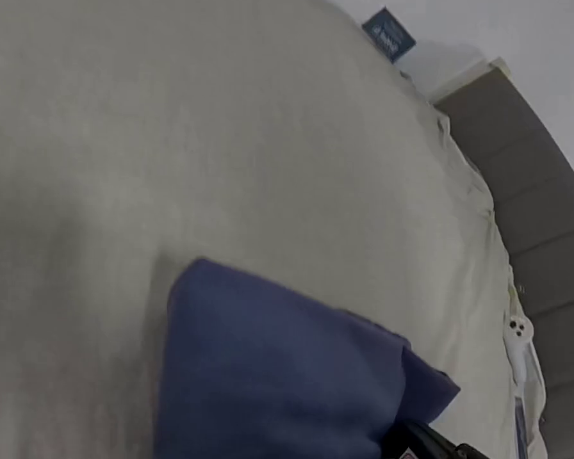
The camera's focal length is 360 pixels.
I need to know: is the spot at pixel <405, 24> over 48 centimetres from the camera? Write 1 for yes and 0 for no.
1

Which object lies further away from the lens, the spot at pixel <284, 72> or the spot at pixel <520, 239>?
The spot at pixel <520, 239>.

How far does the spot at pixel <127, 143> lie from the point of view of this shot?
Approximately 16.6 centimetres.

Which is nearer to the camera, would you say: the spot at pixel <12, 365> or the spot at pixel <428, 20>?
The spot at pixel <12, 365>.

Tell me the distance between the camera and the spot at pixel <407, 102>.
Approximately 79.4 centimetres.

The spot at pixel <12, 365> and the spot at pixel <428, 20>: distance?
Approximately 130.1 centimetres.

